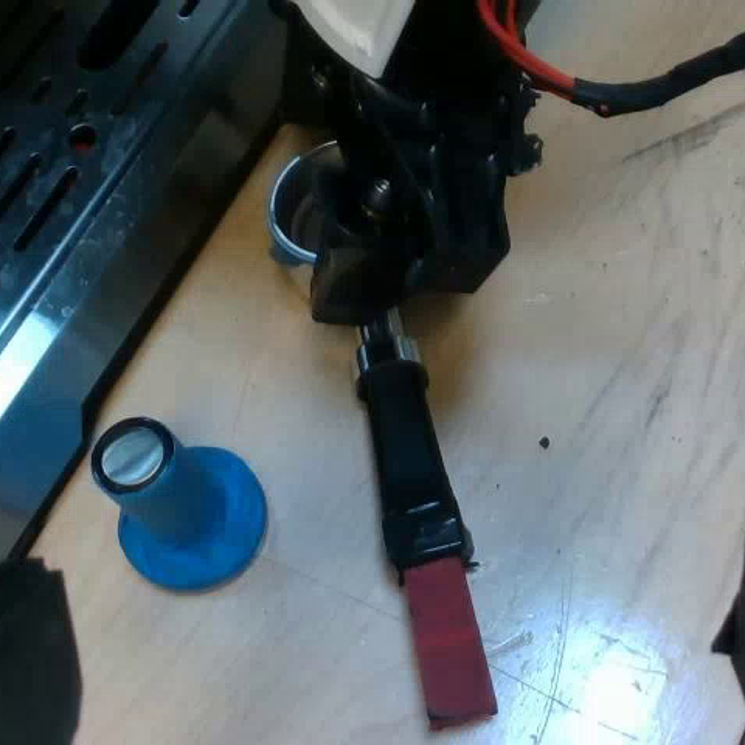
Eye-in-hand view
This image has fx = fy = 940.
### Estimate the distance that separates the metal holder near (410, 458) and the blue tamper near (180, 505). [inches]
3.0 in

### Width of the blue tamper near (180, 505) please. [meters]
0.048 m

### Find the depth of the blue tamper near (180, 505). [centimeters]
28.8 cm

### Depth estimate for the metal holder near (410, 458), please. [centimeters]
30.9 cm

